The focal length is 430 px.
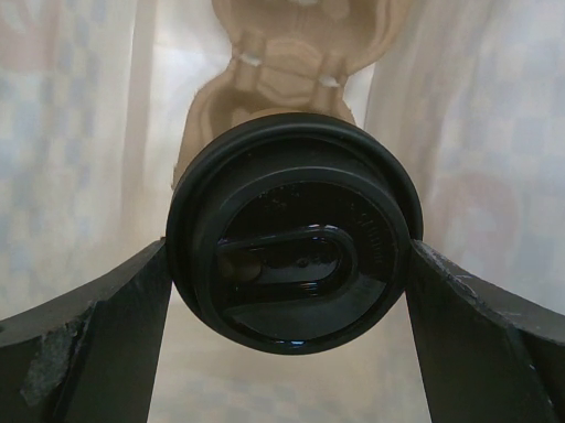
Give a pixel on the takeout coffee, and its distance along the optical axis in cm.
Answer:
[294,198], 12.3 cm

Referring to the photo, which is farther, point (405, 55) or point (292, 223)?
point (405, 55)

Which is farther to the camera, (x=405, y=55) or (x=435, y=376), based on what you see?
(x=405, y=55)

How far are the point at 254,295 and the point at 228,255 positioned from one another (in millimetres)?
16

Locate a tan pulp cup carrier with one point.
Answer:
(302, 0)

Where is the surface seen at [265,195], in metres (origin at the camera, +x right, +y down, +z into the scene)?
(-0.005, -0.005, 0.122)

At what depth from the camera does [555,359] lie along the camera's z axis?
0.207 feet

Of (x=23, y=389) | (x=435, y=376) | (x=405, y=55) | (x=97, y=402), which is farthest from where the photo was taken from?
(x=405, y=55)

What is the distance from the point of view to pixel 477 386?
91 millimetres

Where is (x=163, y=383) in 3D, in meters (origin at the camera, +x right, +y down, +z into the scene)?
(-0.094, 0.136, 0.340)

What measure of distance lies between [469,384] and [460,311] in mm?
16

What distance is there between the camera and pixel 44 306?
8.7 centimetres

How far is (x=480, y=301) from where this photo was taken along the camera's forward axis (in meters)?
0.091

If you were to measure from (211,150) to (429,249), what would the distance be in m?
0.074

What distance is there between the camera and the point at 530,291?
11.01 inches

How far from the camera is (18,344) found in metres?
0.066

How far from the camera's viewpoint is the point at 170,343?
1.109 ft

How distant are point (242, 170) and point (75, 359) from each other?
0.064 metres

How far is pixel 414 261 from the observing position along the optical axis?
136 millimetres
